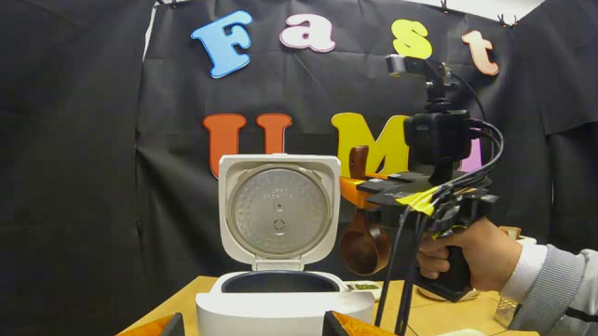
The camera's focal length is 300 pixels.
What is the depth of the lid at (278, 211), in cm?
59.2
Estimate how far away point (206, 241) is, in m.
1.119
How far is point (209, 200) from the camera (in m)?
1.108
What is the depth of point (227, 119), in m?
1.111
